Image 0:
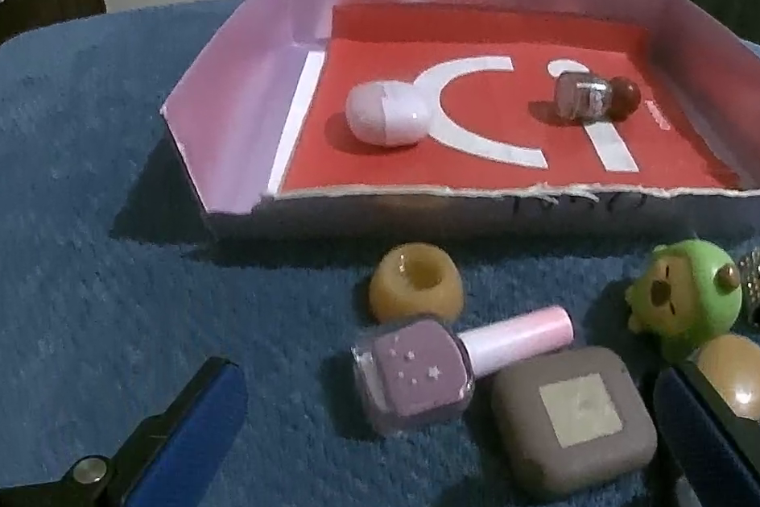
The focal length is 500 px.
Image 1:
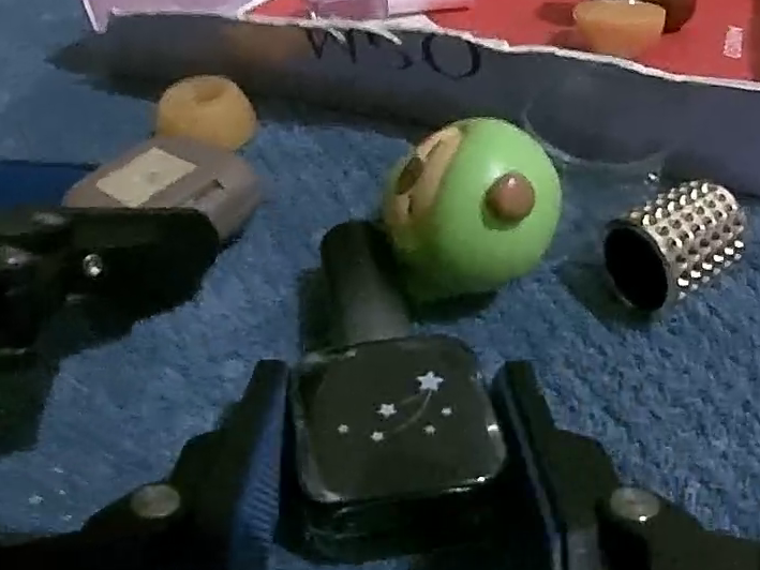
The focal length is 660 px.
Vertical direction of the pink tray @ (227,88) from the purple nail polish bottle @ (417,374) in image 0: up
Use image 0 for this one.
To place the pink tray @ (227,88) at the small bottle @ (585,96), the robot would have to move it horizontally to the right in the image.
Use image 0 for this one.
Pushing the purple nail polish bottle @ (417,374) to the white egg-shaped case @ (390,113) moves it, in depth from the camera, farther
